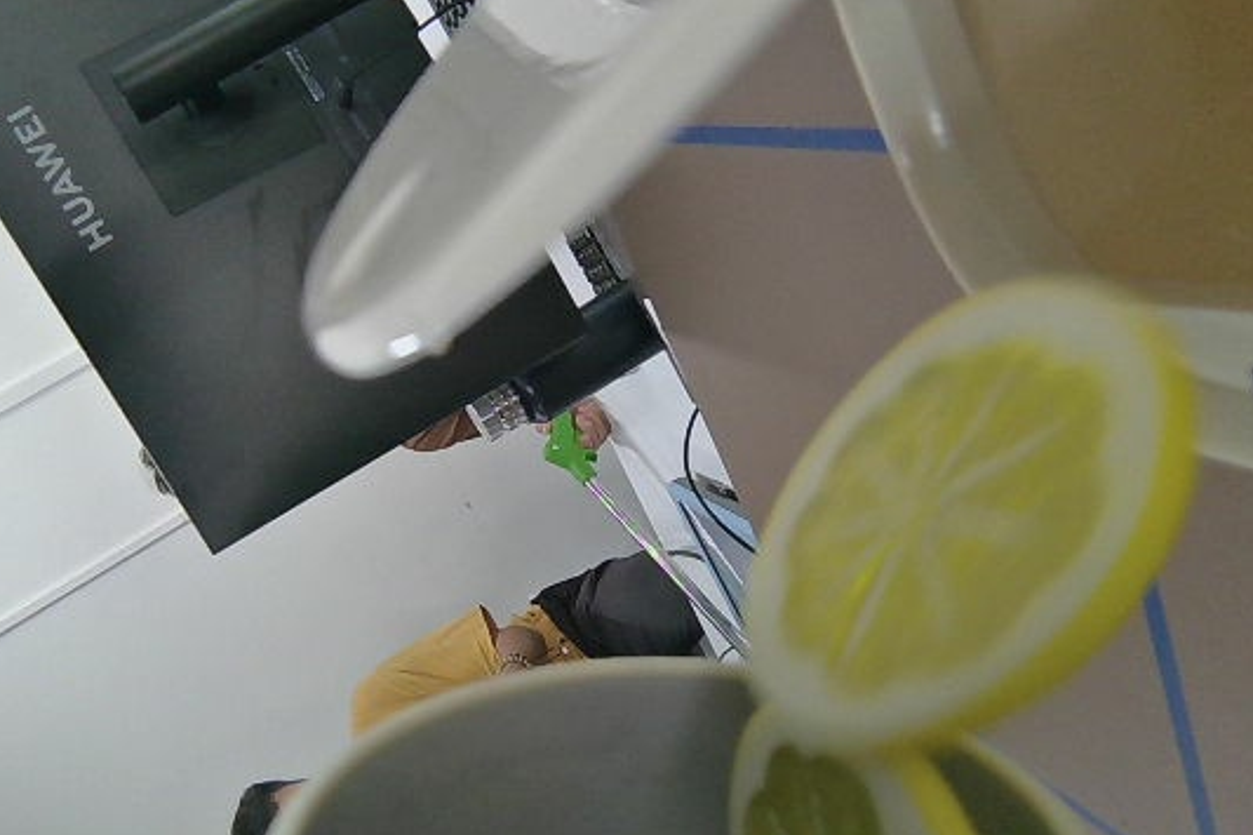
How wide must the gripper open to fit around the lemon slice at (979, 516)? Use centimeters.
6.6

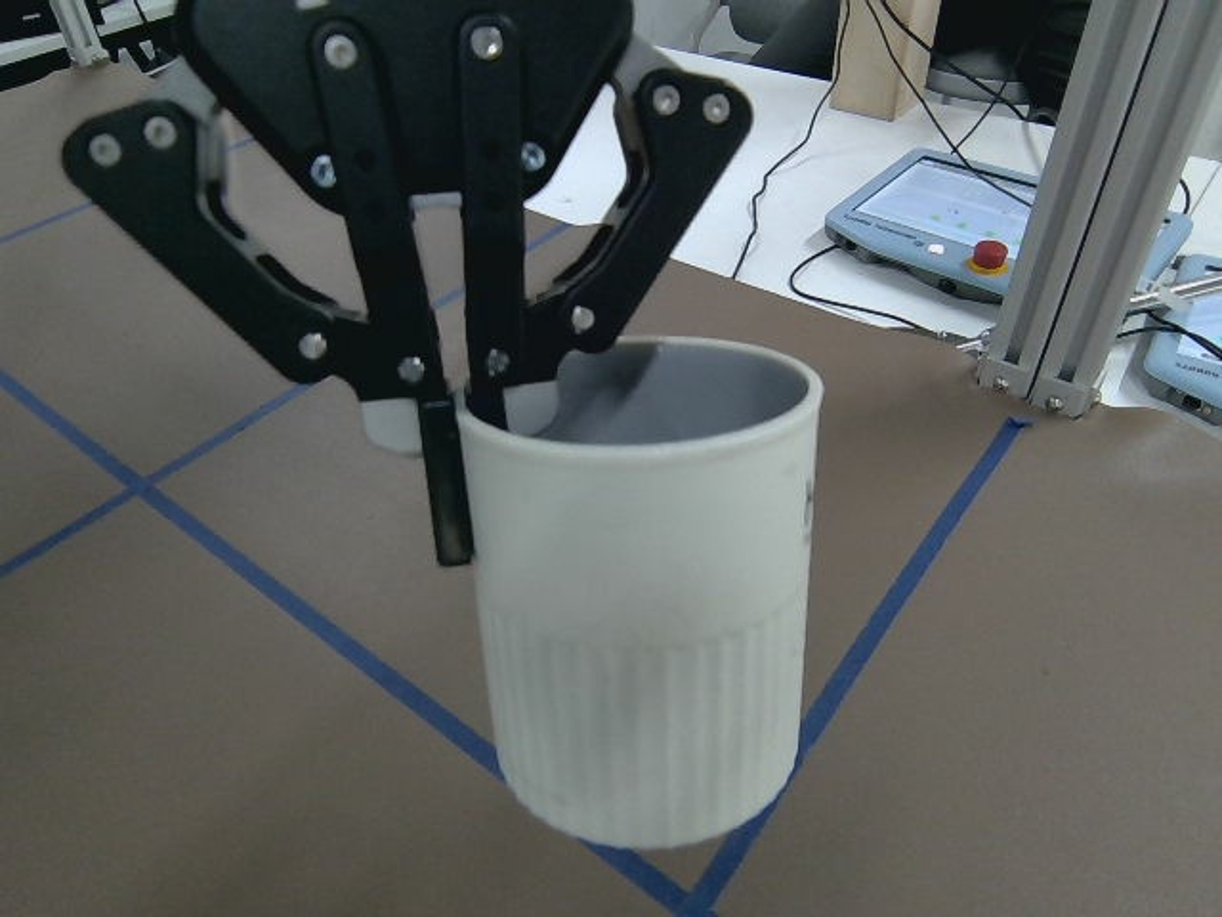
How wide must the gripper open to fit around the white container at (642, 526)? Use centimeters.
7.7

